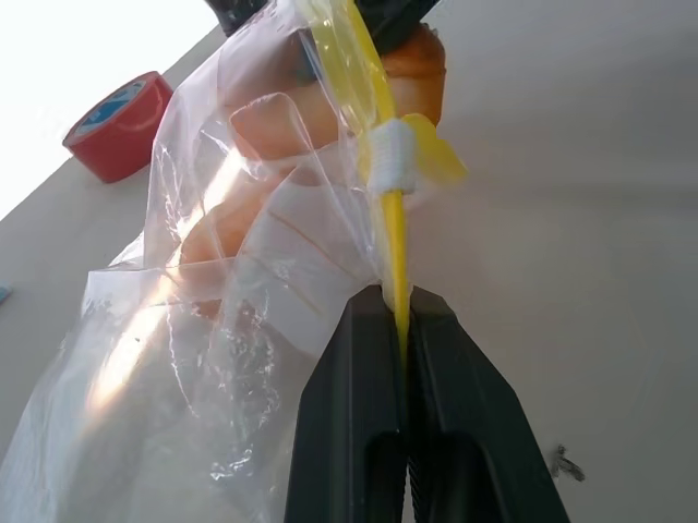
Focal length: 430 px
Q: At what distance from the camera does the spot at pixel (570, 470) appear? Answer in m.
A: 0.122 metres
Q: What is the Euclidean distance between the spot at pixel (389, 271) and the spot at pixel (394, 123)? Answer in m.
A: 0.030 metres
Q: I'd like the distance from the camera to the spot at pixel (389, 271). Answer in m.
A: 0.079 metres
